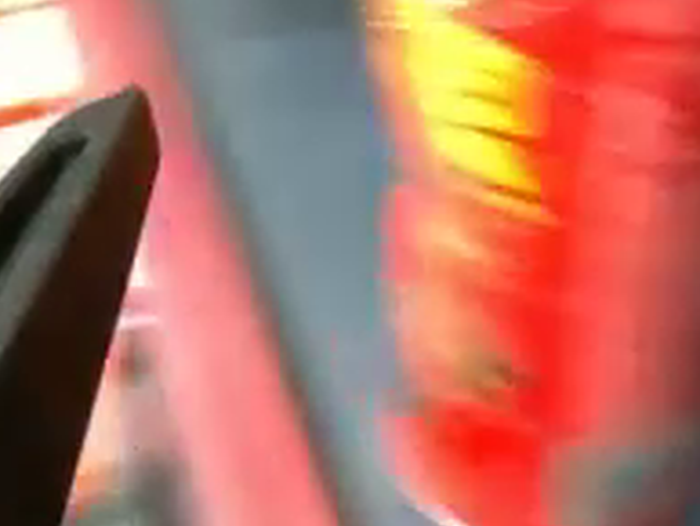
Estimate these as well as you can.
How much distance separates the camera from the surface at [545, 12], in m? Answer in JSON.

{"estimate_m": 0.156}

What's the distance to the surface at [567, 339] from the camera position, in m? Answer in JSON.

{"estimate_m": 0.198}

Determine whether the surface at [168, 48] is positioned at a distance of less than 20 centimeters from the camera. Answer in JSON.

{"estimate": false}

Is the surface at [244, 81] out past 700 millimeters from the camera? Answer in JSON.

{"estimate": false}

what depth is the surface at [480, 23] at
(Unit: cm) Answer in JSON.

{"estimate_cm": 16.3}

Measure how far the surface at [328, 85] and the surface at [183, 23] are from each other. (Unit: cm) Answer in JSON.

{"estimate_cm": 5.8}

